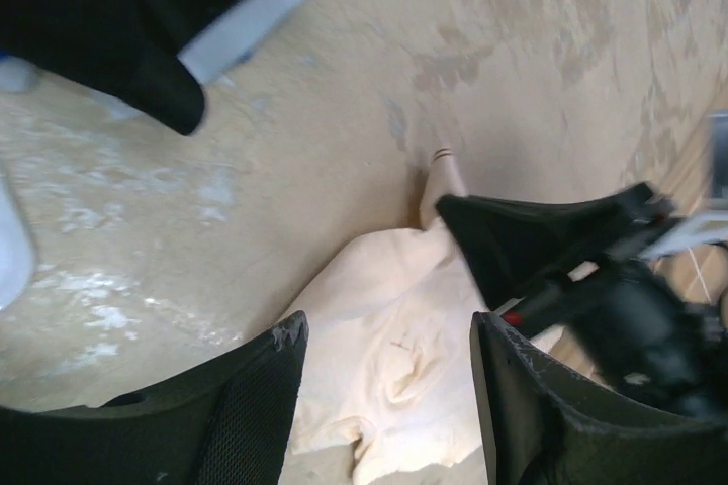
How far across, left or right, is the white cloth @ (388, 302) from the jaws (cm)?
left by 1.6 cm

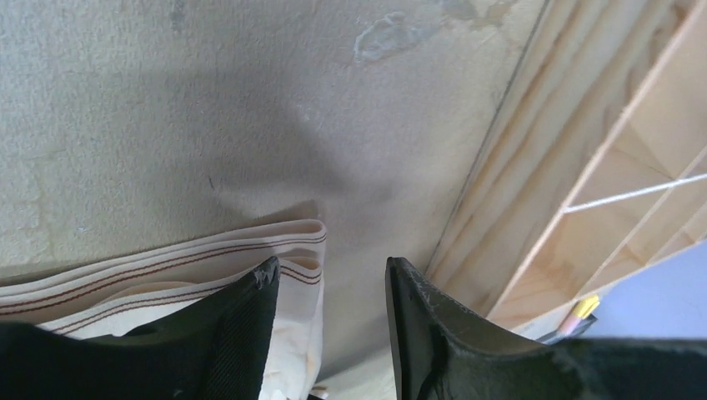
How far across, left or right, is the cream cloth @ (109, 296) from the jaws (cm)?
left by 8.1 cm

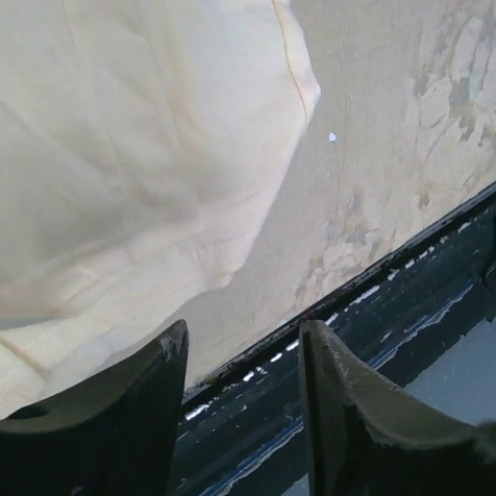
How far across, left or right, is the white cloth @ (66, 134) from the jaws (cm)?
left by 7.1 cm

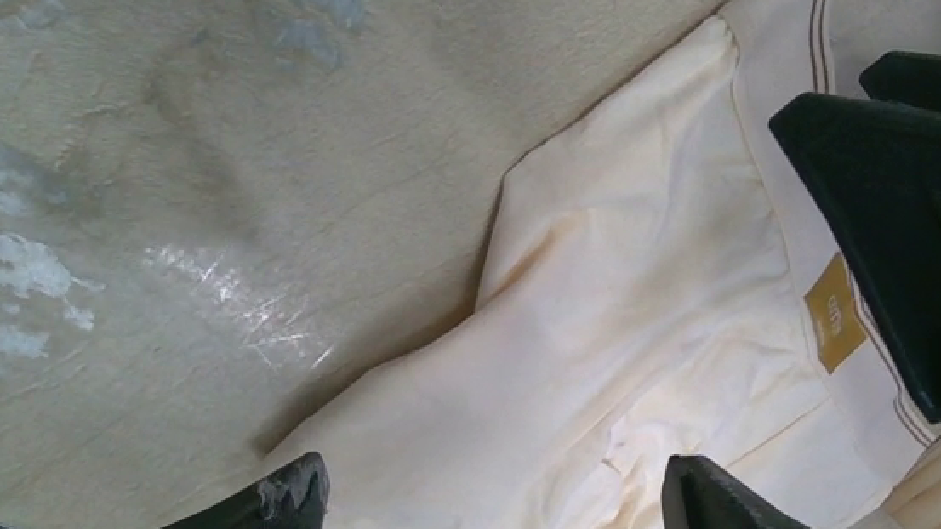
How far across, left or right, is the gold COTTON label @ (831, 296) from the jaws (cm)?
right by 12.2 cm

